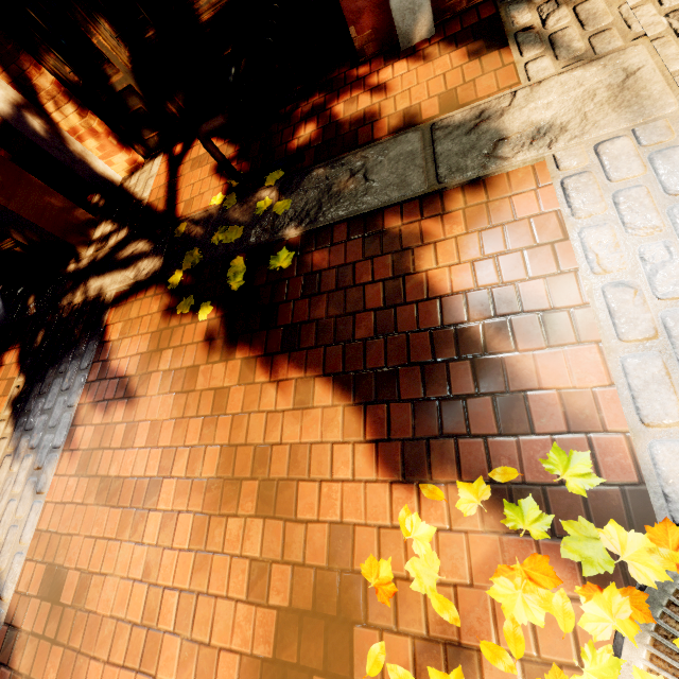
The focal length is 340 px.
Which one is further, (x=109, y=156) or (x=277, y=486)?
(x=109, y=156)

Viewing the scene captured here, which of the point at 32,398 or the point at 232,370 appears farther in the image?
the point at 32,398

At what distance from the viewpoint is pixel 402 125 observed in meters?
2.57

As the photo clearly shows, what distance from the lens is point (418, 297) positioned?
76.5 inches

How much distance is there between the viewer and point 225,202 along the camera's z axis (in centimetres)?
313

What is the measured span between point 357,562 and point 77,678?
187 cm

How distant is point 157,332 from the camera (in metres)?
2.87

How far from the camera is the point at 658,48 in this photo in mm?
1888

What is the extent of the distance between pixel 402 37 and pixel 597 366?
3065 mm

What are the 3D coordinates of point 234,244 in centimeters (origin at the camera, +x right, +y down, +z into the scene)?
(-88, -80, 285)

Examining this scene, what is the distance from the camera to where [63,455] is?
2.78 metres

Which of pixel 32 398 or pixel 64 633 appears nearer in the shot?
pixel 64 633

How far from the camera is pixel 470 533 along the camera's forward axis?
142 centimetres

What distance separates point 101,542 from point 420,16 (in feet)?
15.0

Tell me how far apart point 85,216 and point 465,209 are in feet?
14.5

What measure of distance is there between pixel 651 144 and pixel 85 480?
4109mm

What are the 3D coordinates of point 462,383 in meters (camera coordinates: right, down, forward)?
(0.60, 0.22, 1.66)

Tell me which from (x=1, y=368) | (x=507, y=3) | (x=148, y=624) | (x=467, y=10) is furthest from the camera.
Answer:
(x=1, y=368)

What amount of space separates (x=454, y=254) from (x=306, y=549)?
176cm

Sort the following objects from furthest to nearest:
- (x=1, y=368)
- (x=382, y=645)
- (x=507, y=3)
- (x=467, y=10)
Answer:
(x=1, y=368) → (x=467, y=10) → (x=507, y=3) → (x=382, y=645)

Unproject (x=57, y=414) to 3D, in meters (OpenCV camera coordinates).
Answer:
(-2.48, 0.66, 2.99)

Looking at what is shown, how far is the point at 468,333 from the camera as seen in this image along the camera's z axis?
175cm

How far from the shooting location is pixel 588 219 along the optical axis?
169cm
